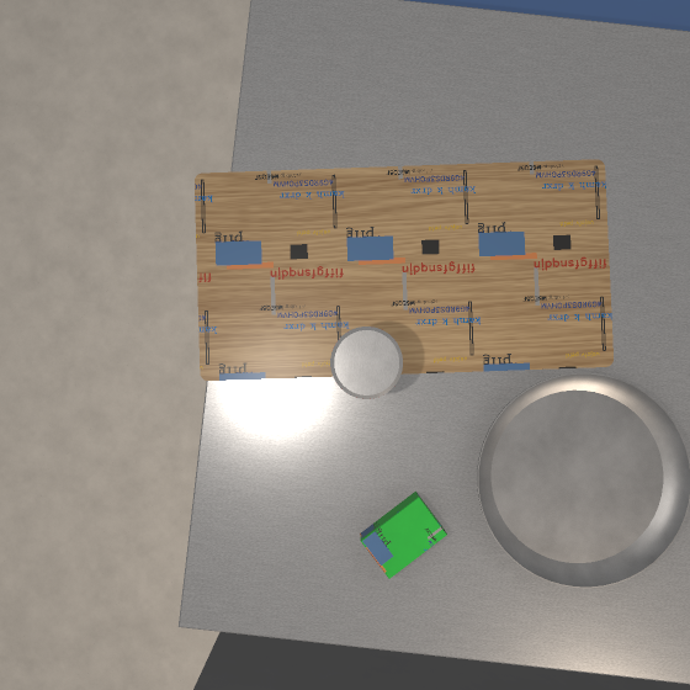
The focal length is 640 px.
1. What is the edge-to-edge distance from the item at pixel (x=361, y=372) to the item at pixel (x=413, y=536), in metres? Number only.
0.126
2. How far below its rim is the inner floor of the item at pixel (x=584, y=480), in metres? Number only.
0.023
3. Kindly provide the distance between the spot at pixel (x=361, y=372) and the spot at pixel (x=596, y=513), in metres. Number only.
0.339
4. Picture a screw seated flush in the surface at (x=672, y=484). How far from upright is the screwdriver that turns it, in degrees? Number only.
34
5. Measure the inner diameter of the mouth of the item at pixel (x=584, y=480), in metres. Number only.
0.240
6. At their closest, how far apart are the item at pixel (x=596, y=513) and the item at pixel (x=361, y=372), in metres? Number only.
0.124
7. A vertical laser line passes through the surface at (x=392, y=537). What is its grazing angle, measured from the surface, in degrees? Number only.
90
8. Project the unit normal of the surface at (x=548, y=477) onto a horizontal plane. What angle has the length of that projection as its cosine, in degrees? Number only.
90
